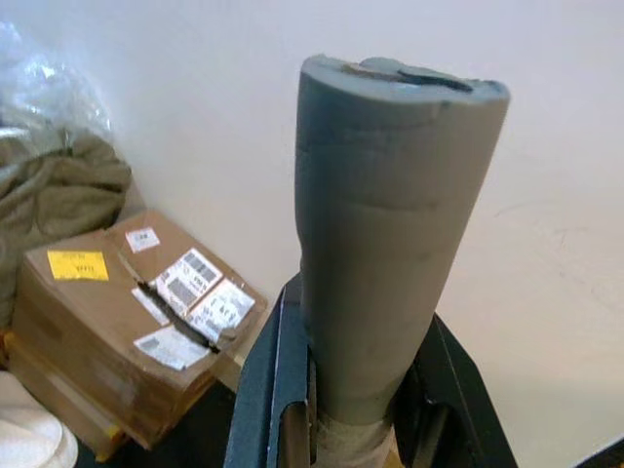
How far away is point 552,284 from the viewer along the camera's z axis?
0.633m

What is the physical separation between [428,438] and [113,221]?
1024 millimetres

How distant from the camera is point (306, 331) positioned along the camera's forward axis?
7.2 centimetres

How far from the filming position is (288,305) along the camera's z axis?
78mm

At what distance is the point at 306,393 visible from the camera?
64 mm

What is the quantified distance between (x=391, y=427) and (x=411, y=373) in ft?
0.067

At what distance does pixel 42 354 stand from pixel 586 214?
3.198 feet

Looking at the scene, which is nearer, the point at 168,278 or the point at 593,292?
the point at 593,292

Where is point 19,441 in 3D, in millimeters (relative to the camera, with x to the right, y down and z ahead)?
(-544, 389, 739)

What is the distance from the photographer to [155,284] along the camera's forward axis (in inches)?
32.84

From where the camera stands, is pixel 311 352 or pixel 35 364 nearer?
pixel 311 352

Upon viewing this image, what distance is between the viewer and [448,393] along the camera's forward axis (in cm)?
6.7

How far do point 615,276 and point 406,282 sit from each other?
0.699 meters

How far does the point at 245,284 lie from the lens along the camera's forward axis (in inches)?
35.54

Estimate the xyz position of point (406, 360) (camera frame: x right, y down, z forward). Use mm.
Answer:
(17, 22, 69)

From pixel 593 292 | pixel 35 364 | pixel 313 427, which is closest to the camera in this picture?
pixel 313 427

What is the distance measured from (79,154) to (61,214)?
4.98 inches

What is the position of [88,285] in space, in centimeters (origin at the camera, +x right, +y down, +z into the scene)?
(-41.0, 9.8, 72.4)

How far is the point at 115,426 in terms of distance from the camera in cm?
73.9

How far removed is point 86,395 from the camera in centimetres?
74.2

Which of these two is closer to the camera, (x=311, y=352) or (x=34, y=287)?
(x=311, y=352)

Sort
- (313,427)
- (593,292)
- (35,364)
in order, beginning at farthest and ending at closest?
1. (35,364)
2. (593,292)
3. (313,427)

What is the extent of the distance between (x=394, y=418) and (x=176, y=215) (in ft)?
3.002
